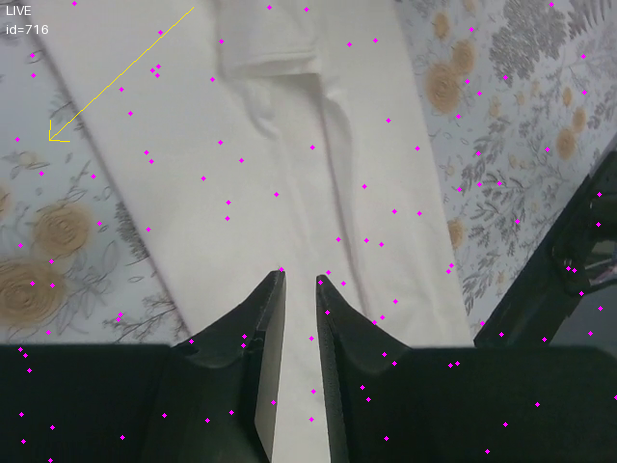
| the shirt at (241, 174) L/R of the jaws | left |
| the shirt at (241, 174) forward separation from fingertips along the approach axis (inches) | 4.8 |
